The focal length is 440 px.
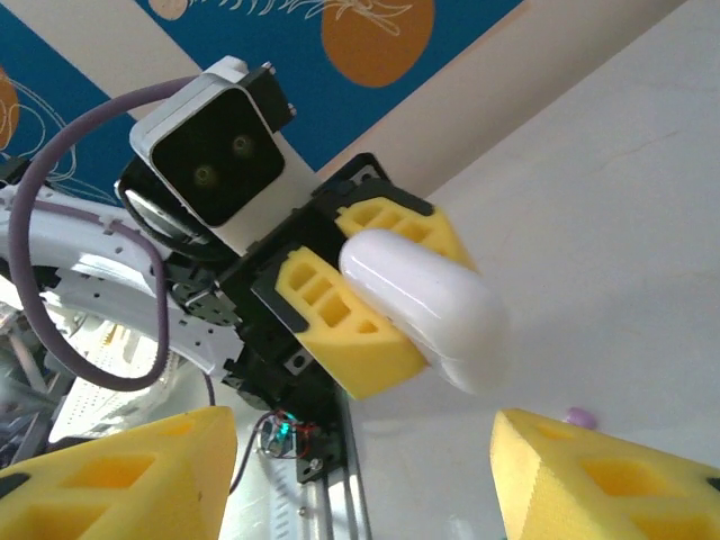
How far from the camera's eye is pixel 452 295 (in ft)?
0.355

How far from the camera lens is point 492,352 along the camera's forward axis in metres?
0.111

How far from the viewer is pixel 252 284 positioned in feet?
0.596

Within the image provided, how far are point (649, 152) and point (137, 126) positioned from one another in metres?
0.527

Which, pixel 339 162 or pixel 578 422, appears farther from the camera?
pixel 339 162

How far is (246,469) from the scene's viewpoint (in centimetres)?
59.8

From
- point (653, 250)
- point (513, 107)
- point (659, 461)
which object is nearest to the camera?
point (659, 461)

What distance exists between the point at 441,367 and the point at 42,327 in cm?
16.0

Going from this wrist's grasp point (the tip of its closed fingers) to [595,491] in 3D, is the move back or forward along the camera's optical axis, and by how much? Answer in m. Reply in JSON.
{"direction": "back", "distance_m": 0.034}

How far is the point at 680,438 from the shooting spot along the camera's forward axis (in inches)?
12.43

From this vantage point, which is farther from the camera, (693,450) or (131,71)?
(131,71)

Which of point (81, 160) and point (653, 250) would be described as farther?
point (81, 160)

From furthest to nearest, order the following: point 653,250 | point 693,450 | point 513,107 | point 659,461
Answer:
point 513,107, point 653,250, point 693,450, point 659,461

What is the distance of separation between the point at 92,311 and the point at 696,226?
22.77 inches

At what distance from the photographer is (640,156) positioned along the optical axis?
1.603ft

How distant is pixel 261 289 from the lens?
162 mm

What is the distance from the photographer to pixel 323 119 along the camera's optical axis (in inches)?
26.50

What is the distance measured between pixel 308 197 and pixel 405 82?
0.537m

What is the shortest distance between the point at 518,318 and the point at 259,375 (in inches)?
11.17

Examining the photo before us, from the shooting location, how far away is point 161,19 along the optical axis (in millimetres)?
570

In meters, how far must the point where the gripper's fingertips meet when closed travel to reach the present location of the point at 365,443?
0.431

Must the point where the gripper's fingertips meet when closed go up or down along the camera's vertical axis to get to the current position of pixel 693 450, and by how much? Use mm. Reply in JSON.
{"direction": "down", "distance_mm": 93}

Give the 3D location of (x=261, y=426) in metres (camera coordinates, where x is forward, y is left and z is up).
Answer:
(0.623, 0.136, -0.222)

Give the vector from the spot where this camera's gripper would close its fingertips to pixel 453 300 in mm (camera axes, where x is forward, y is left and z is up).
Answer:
(14, -22, 26)

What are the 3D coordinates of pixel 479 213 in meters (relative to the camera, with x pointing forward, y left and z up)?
(0.605, -0.167, 0.078)

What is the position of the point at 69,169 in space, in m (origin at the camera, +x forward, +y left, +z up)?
(0.658, 0.434, 0.151)

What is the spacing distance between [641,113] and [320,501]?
58.8 centimetres
